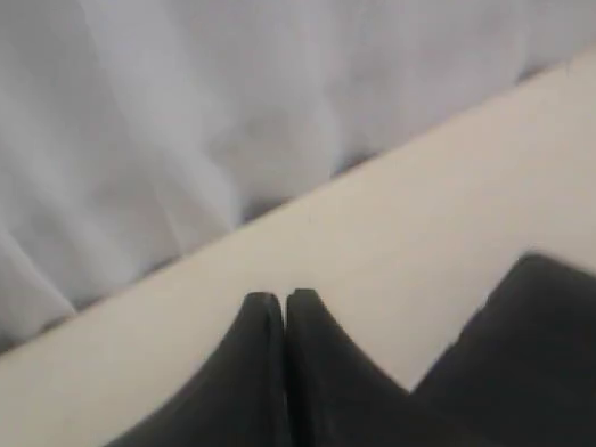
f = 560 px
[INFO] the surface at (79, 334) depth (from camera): 547mm
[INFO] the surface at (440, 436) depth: 63mm
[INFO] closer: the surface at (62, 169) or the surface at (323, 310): the surface at (323, 310)
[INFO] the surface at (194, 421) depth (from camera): 69mm
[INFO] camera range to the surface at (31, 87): 414mm
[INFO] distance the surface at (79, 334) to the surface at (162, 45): 291mm
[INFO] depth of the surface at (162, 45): 444mm
